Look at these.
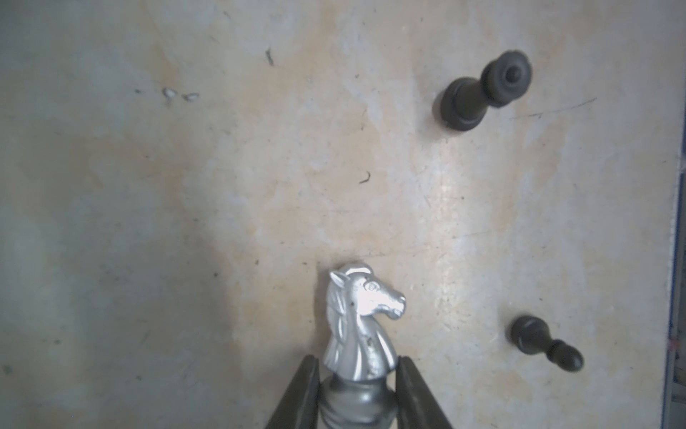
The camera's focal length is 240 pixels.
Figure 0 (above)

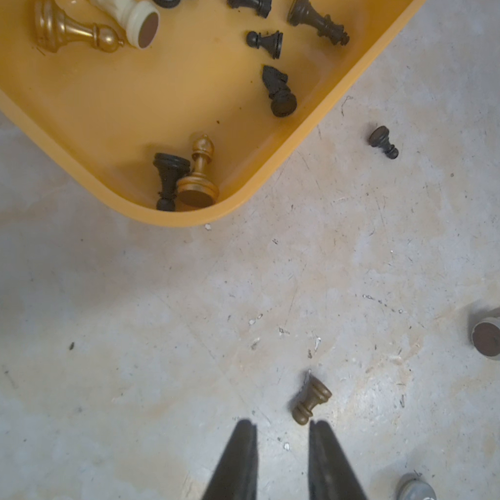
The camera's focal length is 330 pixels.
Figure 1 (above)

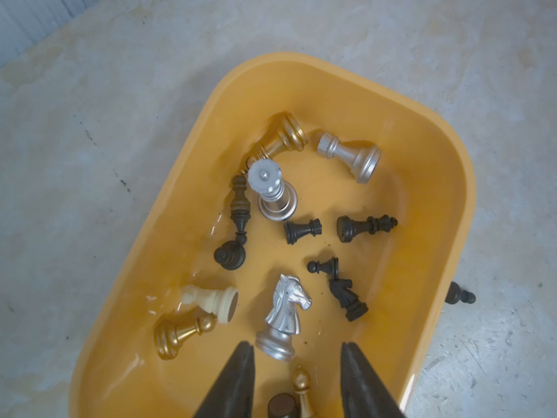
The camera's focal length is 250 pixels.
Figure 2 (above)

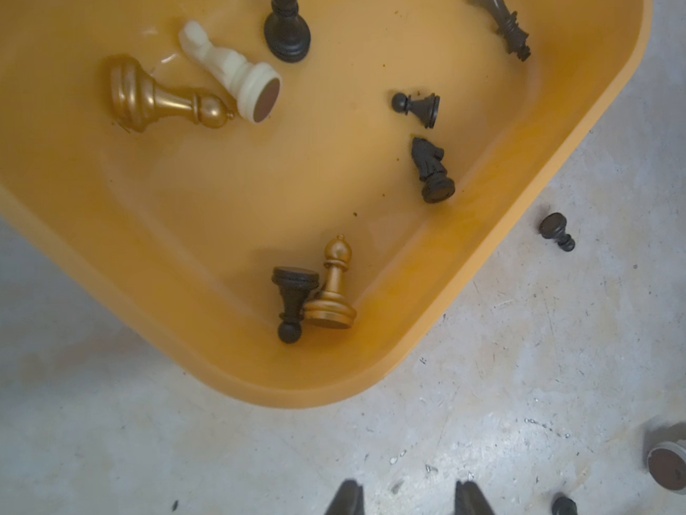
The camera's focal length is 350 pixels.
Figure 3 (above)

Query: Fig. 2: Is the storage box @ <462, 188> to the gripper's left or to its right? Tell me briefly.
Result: Easy: right.
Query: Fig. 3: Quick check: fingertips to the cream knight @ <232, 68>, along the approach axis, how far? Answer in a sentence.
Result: It's 4.3 inches.
